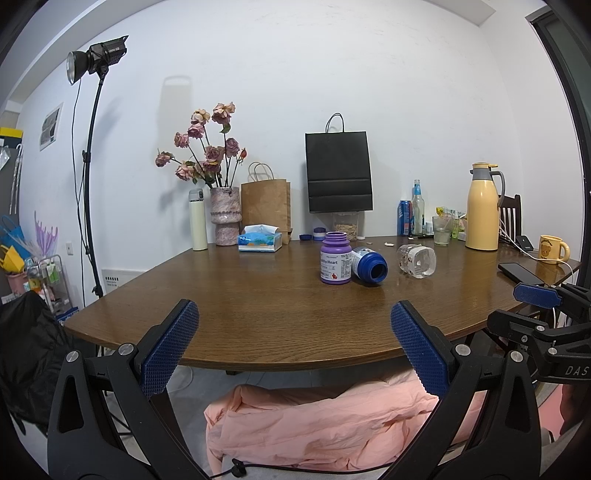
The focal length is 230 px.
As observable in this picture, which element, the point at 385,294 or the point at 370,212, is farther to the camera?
the point at 370,212

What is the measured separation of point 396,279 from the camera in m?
0.451

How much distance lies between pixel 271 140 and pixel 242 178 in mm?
219

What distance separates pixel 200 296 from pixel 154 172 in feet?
2.922

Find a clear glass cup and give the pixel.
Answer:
(416, 260)

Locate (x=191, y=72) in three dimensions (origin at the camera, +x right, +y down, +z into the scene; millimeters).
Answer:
(-542, -865, 894)

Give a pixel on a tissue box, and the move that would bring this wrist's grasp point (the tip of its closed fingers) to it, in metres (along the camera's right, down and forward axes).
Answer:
[259, 243], offset (-0.114, -0.006, 0.639)

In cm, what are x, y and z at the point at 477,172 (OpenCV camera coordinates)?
(67.5, -22.7, 61.1)

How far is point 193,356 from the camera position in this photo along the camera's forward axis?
0.221m

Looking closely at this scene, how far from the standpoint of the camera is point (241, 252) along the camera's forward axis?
31.05 inches

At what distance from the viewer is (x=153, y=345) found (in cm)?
6.5

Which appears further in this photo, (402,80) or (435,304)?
(402,80)

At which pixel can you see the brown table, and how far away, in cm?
[259,318], 32.6 cm

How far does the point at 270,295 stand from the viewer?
410mm

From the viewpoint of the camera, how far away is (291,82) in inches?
36.17

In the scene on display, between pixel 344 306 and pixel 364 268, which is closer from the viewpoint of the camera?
pixel 344 306

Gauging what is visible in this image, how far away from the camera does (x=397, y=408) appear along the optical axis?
186 millimetres

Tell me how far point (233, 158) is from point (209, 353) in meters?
0.897

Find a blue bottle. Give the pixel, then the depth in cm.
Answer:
(368, 265), 41.7 cm

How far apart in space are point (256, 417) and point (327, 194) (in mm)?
793

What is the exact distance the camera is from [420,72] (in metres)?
0.898

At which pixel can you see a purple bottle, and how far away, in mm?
(335,263), 439 mm
